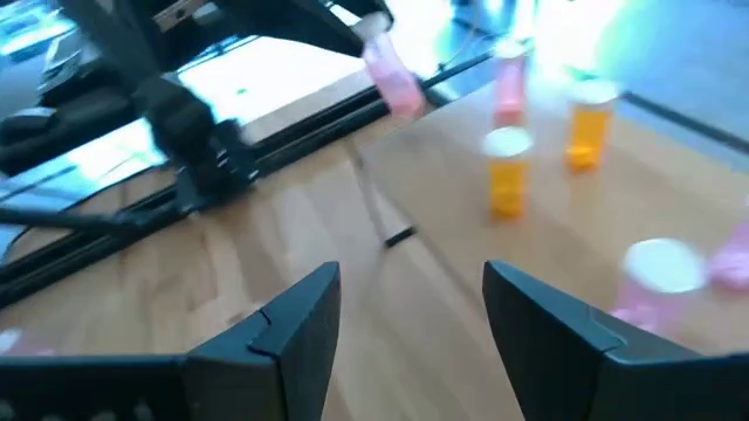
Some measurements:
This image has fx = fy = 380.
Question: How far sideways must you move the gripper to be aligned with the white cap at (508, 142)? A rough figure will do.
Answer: Right 7 centimeters.

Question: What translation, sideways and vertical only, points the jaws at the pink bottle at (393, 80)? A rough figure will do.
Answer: Left 0 centimeters, up 5 centimeters.

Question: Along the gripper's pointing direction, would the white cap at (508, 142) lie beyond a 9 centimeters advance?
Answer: Yes.

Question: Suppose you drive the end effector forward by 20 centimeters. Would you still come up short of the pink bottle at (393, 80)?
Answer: No.

